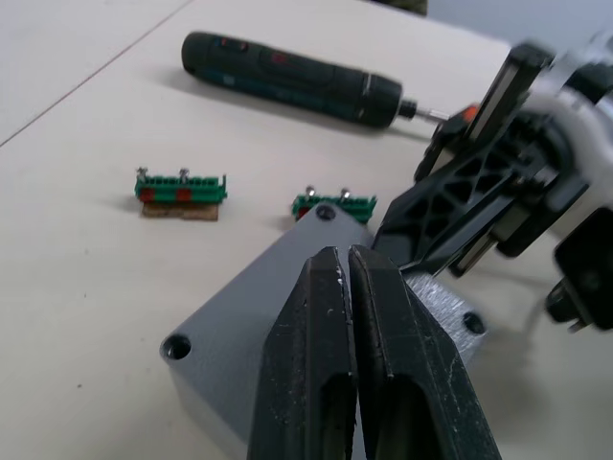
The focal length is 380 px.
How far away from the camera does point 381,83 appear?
11.65 inches

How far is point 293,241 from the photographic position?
0.139m

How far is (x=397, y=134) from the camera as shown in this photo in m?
0.325

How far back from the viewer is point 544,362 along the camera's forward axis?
0.654ft

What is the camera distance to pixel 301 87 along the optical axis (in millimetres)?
294

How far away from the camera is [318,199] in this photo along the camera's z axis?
0.724 ft

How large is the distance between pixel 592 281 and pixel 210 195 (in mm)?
186

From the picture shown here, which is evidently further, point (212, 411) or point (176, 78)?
point (176, 78)

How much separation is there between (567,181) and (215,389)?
0.492ft

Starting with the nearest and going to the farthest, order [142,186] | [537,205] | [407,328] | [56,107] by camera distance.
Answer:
[407,328]
[537,205]
[142,186]
[56,107]

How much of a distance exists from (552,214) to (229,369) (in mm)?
133

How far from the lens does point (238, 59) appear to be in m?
0.287

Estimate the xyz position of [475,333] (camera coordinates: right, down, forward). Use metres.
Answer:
(0.051, 0.032, 0.113)

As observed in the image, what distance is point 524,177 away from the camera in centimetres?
14.4

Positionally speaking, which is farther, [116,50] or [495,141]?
[116,50]

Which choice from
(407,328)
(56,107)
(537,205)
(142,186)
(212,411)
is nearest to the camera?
(407,328)

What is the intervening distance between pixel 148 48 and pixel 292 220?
0.763 ft

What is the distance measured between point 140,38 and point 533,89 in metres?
0.334

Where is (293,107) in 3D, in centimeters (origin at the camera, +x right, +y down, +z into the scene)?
(-1.0, -10.0, 31.4)

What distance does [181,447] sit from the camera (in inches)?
5.44

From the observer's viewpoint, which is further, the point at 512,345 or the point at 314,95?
the point at 314,95

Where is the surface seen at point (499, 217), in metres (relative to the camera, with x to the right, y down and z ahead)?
(0.079, -0.004, 0.152)

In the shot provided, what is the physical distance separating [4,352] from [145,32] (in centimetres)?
31.9
